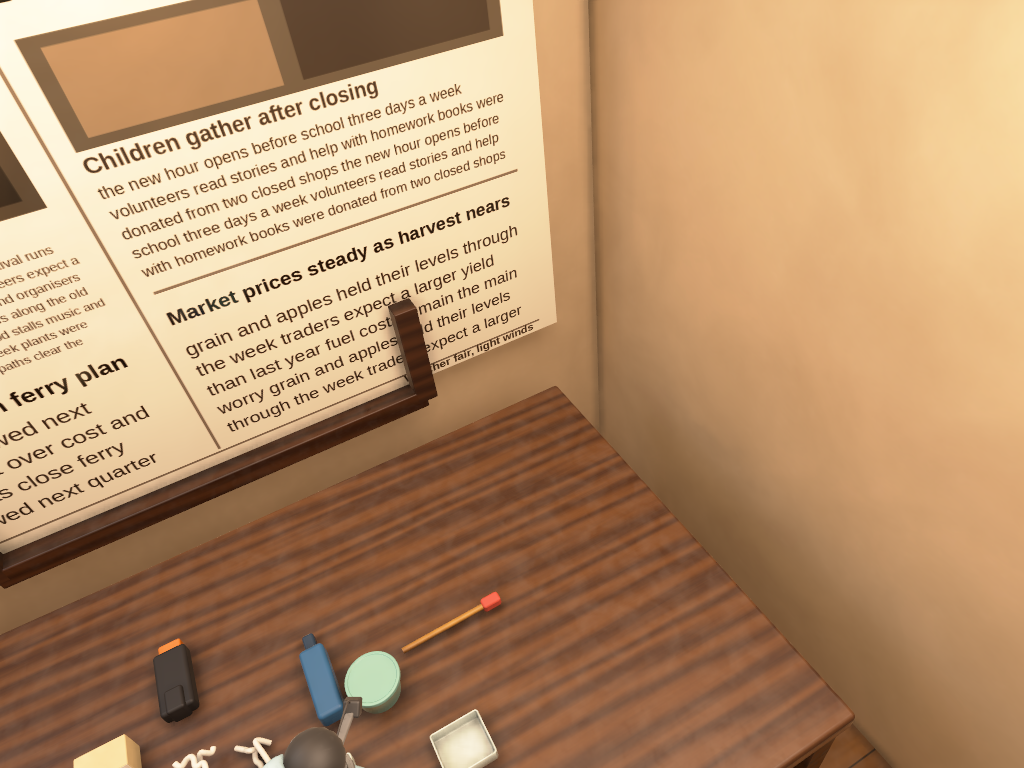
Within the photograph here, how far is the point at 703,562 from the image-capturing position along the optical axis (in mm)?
1463

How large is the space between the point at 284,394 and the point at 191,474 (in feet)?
1.024

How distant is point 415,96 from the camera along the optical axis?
147.2cm

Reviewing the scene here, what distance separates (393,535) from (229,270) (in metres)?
0.694

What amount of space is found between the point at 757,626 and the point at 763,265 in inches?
29.29

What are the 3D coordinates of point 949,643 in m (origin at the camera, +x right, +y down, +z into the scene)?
(0.907, 0.538, 1.430)

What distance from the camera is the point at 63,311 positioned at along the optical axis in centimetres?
138.2

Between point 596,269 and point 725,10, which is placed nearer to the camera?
point 725,10

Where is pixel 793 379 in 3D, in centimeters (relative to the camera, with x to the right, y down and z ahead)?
(63.0, -1.0, 154.2)

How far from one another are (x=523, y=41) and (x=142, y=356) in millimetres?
1085

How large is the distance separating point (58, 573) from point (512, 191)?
1600 mm

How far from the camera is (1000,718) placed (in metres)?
1.384

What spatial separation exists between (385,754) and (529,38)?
1480mm

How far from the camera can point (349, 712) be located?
0.983 metres

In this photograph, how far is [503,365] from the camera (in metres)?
2.239

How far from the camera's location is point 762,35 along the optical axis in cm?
124.7

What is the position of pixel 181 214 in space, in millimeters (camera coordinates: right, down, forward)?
(-663, -340, 1383)

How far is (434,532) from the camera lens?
159.3 centimetres

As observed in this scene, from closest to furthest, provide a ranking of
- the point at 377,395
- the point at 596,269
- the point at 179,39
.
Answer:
the point at 179,39, the point at 377,395, the point at 596,269

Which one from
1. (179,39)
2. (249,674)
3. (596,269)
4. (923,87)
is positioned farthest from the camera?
(596,269)

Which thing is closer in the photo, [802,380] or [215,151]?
[215,151]

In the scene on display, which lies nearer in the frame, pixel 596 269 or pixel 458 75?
pixel 458 75

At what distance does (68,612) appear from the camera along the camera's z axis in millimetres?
1536
